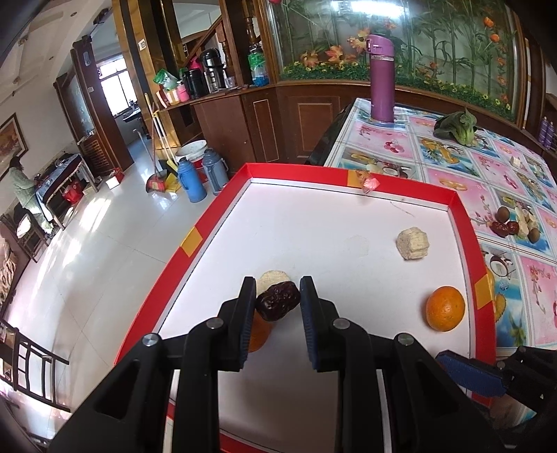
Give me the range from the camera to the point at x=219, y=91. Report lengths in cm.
126.9 centimetres

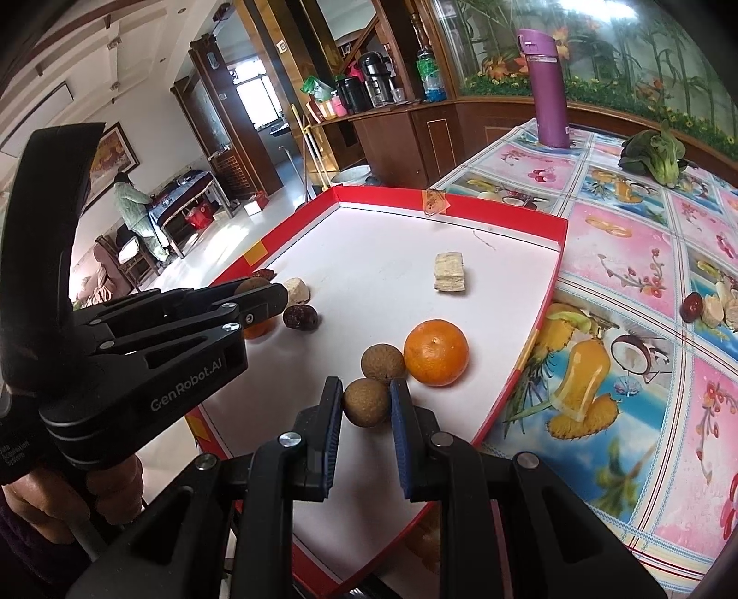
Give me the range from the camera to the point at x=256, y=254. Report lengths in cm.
27.6 centimetres

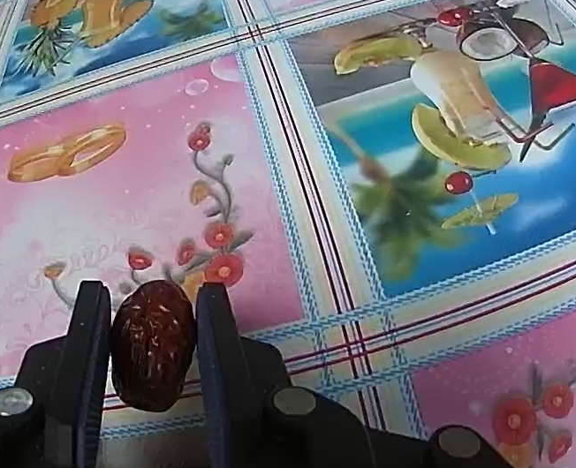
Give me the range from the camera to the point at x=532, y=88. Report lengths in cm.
18.2 centimetres

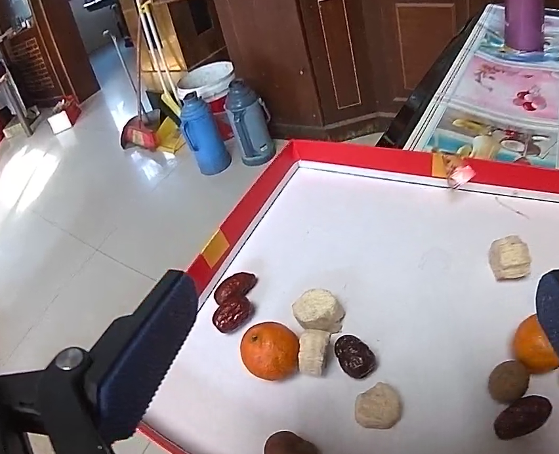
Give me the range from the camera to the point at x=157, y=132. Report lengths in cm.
209.3 centimetres

